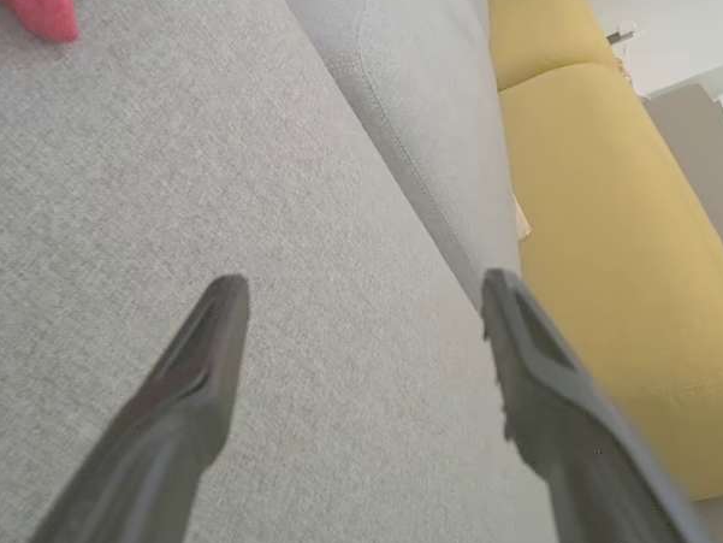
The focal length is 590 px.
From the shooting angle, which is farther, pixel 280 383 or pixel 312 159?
pixel 312 159

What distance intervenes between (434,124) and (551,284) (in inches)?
17.64

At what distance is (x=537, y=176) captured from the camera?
4.288 feet

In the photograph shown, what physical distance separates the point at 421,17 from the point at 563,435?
0.857 metres

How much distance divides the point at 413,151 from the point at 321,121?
0.335m

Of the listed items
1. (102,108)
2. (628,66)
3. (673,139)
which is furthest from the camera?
(628,66)

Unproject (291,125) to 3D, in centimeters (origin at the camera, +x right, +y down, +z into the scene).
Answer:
(-3.7, -7.8, 31.1)

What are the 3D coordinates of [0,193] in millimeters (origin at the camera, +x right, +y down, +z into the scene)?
(-96, -21, 154)

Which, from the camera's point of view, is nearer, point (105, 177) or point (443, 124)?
point (105, 177)

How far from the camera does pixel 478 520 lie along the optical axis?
14.45 inches

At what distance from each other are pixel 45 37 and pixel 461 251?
624 mm

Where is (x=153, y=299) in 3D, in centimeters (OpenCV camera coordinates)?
(-6.7, 0.9, 19.0)

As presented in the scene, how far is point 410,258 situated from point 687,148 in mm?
1542

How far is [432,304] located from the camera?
426 millimetres

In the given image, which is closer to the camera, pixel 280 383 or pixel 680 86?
pixel 280 383

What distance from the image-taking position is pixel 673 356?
33.03 inches

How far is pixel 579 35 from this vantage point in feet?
5.738

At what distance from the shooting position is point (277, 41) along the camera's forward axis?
1.115 feet

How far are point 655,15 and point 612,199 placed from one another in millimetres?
1608

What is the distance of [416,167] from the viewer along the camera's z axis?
2.249 feet

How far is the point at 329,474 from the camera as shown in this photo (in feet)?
0.815

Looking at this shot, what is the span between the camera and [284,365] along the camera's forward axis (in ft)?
0.791

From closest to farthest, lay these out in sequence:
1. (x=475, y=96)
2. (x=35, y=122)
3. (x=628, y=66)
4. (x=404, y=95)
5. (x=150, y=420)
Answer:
(x=150, y=420) < (x=35, y=122) < (x=404, y=95) < (x=475, y=96) < (x=628, y=66)
